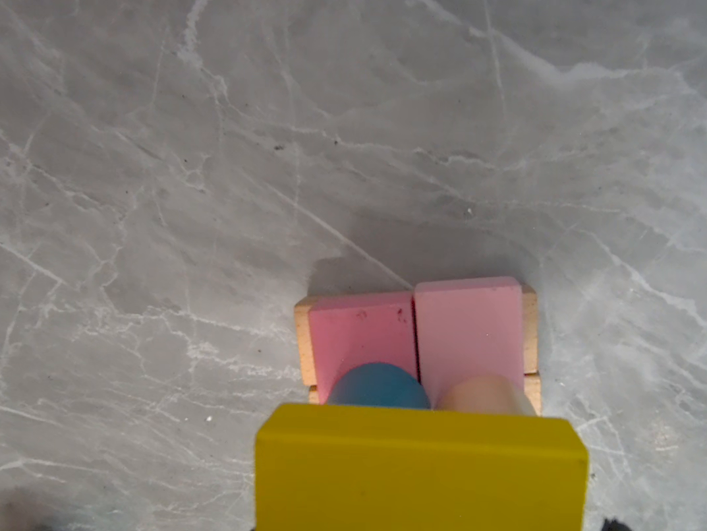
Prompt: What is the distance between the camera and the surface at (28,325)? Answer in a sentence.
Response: Relative to the camera, the surface at (28,325) sits at a depth of 0.177 m.

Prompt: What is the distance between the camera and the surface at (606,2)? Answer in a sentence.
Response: Relative to the camera, the surface at (606,2) sits at a depth of 0.125 m.

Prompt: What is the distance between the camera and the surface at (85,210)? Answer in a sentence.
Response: Relative to the camera, the surface at (85,210) sits at a depth of 0.167 m.

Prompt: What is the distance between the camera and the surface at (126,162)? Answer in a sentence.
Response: Relative to the camera, the surface at (126,162) sits at a depth of 0.162 m.

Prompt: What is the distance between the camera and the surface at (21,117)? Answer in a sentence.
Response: Relative to the camera, the surface at (21,117) sits at a depth of 0.166 m.

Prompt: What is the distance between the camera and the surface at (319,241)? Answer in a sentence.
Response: Relative to the camera, the surface at (319,241) sits at a depth of 0.153 m.

